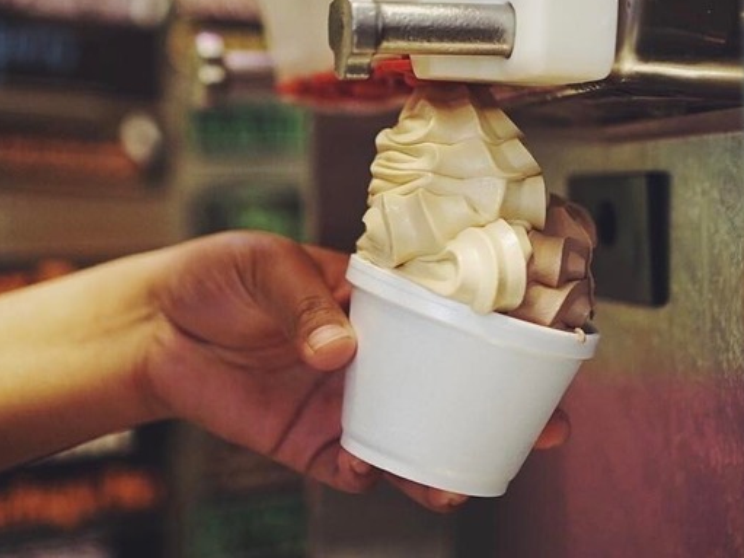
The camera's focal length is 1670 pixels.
Find the depth of the ice cream swirl at (456, 198). (in centimeters) A rough figure will do. Reply in plain English.

It's roughly 62 centimeters from the lens.

What's the distance to the shiny metal bolt at (409, 28) from the camera position (centimeters)? A rough figure will do. Reply in plain English.

It's 58 centimeters away.

How far does the spot at (568, 40) lie from the point of view of this shot (centimeters)? A rough figure will do. Reply in plain English.

Around 59 centimeters.

Camera distance of the white paper cup at (449, 385) (centimeters)? A rough figure will do. Reply in plain English.

Close to 61 centimeters.

